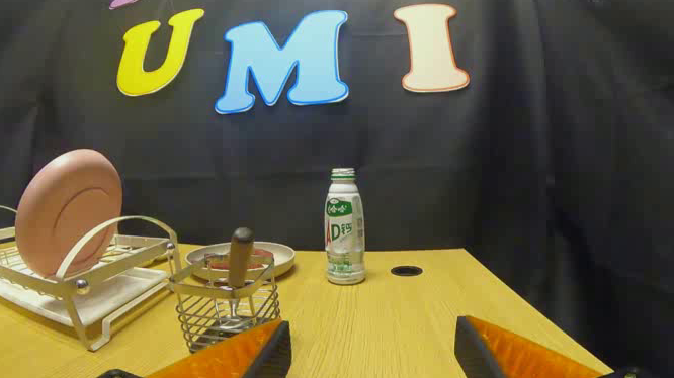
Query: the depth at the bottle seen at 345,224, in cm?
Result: Its depth is about 47.4 centimetres.
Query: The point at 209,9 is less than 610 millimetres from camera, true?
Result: No
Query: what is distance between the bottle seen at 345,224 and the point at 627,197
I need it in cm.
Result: approx 50.5 centimetres
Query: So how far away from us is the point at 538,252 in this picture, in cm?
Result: 68.4 centimetres, roughly.
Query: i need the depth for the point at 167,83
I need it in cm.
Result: 78.6 centimetres, roughly.
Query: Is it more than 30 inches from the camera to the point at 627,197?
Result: No
